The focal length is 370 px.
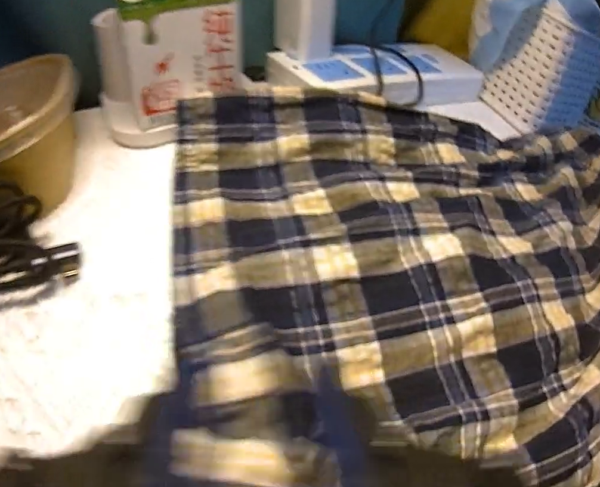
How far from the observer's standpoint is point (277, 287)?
5.51 inches

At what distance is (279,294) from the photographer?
138 mm

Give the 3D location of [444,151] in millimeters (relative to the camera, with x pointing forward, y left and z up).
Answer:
(205, -87, 56)

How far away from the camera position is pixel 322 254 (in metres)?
0.152

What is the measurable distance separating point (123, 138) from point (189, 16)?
3.32 inches

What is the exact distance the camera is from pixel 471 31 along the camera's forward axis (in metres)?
0.289

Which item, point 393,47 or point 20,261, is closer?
point 20,261

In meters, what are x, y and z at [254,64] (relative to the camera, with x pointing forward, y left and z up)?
(0.276, 0.032, 0.147)

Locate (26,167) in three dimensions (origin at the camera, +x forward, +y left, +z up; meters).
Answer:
(0.137, 0.127, 0.040)

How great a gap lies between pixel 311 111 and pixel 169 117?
0.277ft

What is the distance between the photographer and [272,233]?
6.19 inches

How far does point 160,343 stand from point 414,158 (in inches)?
6.47

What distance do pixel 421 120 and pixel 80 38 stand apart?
242 mm

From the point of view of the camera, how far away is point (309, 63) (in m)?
0.251

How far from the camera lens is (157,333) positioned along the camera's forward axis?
12.8 cm

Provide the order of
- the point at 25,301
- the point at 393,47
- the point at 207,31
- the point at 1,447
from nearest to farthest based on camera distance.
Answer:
the point at 1,447 < the point at 25,301 < the point at 207,31 < the point at 393,47

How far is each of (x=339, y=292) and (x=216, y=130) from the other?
4.47 inches

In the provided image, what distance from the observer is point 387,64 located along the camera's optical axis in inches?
10.27

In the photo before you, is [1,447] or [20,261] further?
[20,261]

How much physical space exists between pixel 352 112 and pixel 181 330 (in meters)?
0.154

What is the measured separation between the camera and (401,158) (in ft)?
0.665

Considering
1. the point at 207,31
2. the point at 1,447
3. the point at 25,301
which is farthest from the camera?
the point at 207,31

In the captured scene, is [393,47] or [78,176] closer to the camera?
[78,176]
